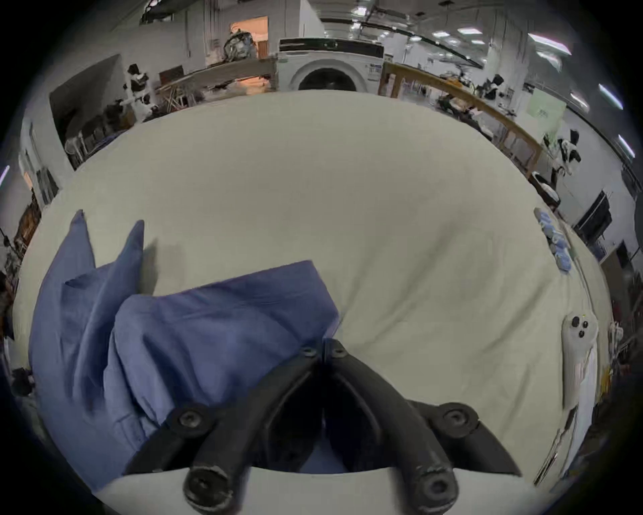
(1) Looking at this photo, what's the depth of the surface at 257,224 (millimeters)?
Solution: approximately 151 mm
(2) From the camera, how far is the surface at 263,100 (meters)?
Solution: approximately 0.426 m
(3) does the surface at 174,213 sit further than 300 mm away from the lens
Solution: no
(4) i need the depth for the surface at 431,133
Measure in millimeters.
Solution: approximately 321 mm
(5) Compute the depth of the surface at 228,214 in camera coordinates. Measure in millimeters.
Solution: approximately 157 mm
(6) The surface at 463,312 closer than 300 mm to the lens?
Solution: yes
